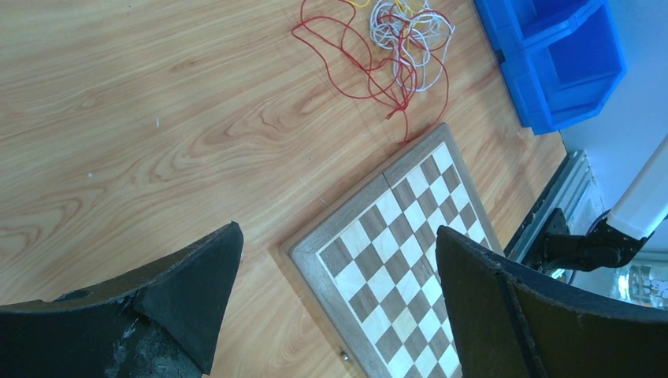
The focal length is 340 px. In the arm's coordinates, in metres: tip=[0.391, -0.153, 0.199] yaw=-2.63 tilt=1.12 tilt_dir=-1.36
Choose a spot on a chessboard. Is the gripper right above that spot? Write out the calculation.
Chessboard: at (362, 252)
Going straight down, the gripper lands at: (225, 235)
Gap right in the image ≈ 0.140 m
Gap up in the image ≈ -0.013 m
Image right, in the arm's axes = (cos(yaw), sin(yaw)) = (cos(-2.63), sin(-2.63)) = (-0.872, -0.490)
Image up, in the arm's axes = (-sin(yaw), cos(yaw)) = (0.490, -0.872)
Move = gap right · image right + gap up · image up = 0.140 · (-0.872, -0.490) + (-0.013) · (0.490, -0.872) = (-0.128, -0.057) m
Target = tip + move = (0.391, -0.153) + (-0.128, -0.057) = (0.263, -0.210) m
Length of the move = √((-0.128)² + (-0.057)²) = 0.140 m
Lined up (within 0.02 m)? 0.140 ≥ 0.02, so no
